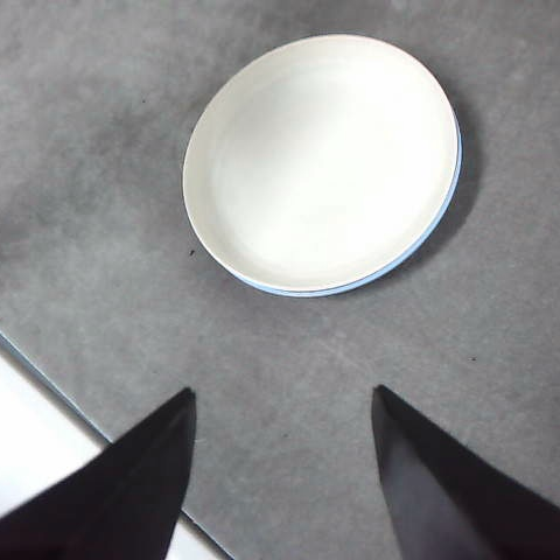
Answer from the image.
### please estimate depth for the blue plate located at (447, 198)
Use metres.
0.342 metres

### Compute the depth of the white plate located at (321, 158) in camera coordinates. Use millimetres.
409 millimetres

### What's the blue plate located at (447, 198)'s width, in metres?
0.201 metres

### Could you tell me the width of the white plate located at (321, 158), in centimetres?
19.9 centimetres

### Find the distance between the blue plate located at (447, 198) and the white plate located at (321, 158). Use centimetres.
11.0 centimetres

